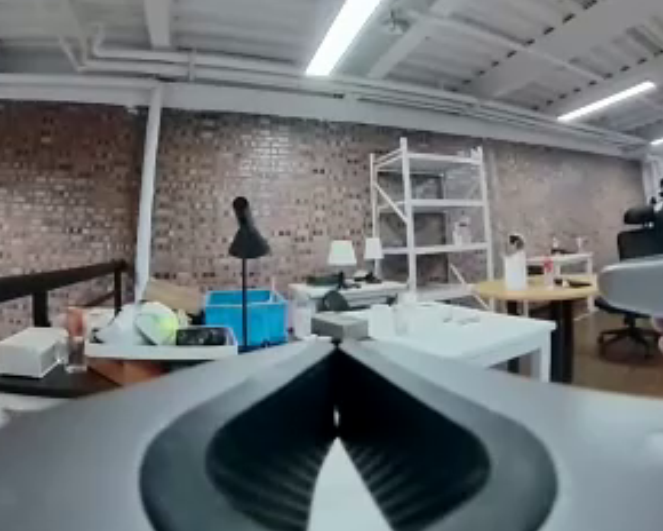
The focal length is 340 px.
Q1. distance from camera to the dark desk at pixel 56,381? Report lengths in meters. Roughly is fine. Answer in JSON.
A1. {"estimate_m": 0.77}

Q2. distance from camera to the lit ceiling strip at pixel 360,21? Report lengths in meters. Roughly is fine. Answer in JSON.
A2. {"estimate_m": 1.66}

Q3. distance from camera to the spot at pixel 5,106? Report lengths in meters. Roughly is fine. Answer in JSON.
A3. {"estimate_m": 2.21}

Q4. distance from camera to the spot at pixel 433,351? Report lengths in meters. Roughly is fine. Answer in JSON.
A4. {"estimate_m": 1.08}

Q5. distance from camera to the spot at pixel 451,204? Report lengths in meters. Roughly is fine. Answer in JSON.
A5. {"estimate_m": 3.11}

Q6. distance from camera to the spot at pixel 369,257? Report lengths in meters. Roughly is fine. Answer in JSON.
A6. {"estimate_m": 2.82}

